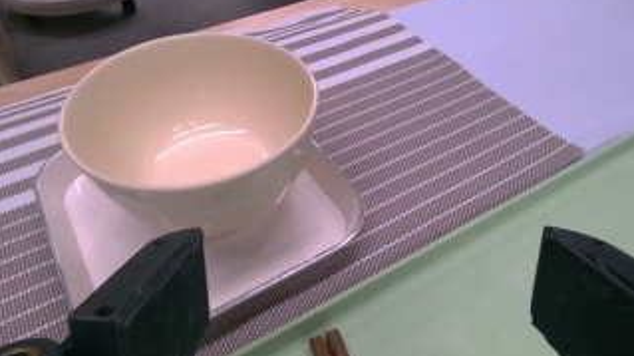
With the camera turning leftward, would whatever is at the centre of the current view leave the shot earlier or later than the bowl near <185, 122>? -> earlier
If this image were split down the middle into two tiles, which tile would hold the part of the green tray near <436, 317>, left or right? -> right
